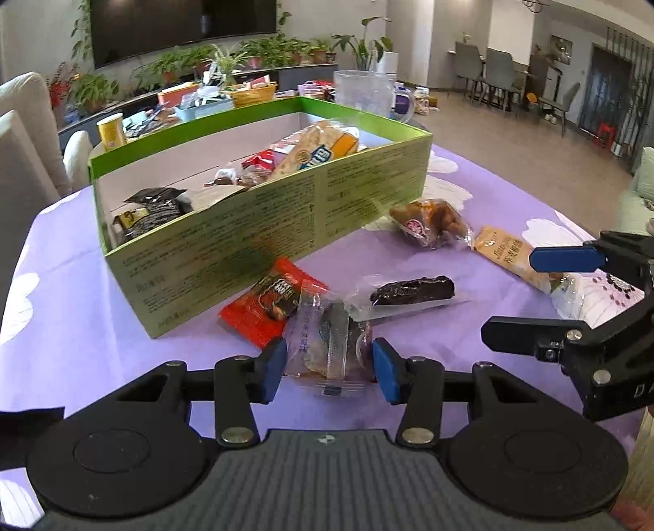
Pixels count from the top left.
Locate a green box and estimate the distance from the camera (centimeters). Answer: x=285, y=212, 18.6 cm
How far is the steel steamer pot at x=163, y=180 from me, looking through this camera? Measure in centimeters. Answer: Not in frame.
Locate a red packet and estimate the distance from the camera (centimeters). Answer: x=268, y=302, 17.1 cm
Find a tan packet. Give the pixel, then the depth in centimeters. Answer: x=507, y=253, 21.7 cm
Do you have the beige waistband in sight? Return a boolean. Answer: False
